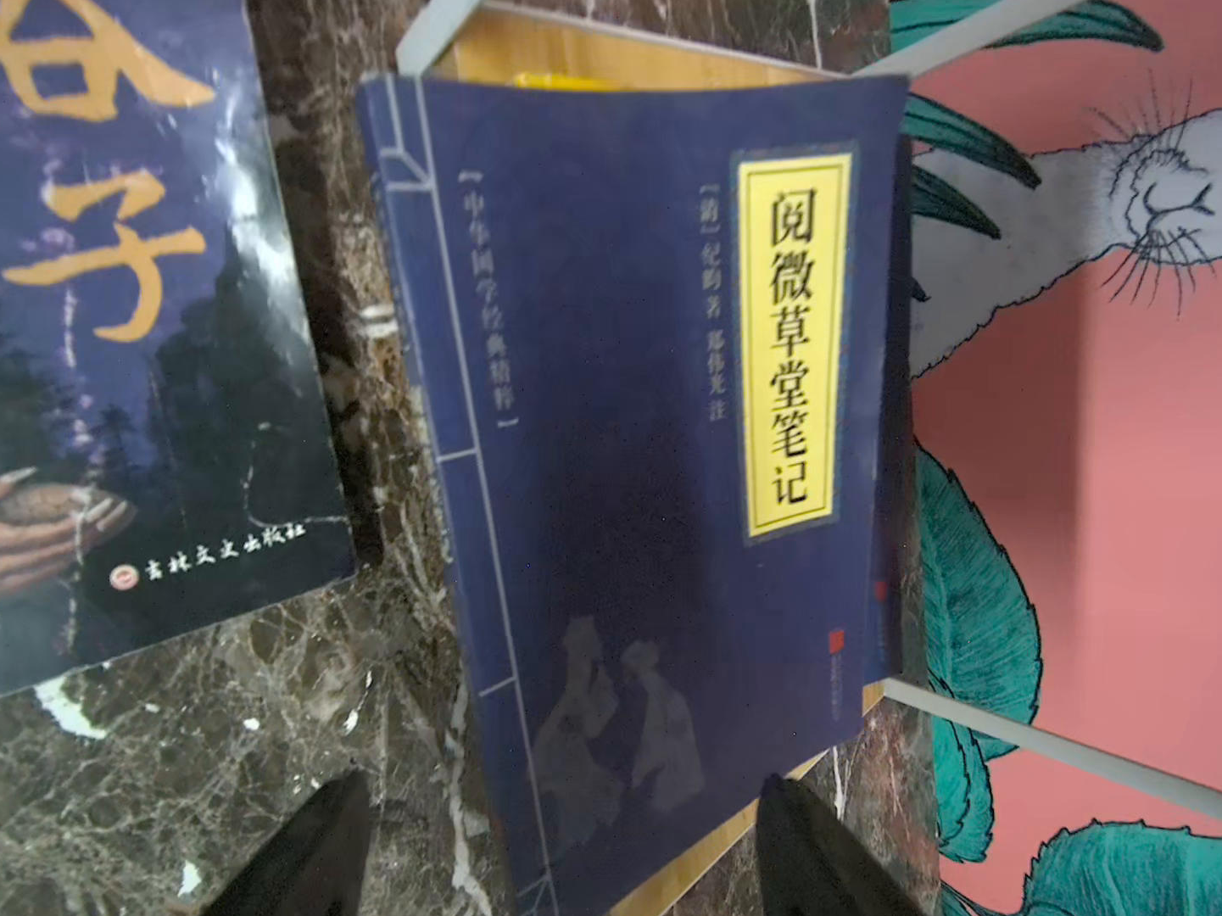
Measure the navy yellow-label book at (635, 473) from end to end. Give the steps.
Actual span ≈ 18.9 cm
Endpoints: (631, 91), (641, 884)
Apparent span = √((641 - 631)² + (884 - 91)²) = 793 px
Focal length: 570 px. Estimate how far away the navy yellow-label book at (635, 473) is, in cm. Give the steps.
Depth = focal length · actual span / apparent span = 570 · 18.9 / 793 = 13.6 cm
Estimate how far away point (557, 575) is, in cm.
13.5
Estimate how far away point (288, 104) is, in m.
0.163
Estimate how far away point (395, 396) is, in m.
0.185
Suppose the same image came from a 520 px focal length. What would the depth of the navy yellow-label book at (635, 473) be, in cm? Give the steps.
Depth = focal length · actual span / apparent span = 520 · 18.9 / 793 = 12.4 cm
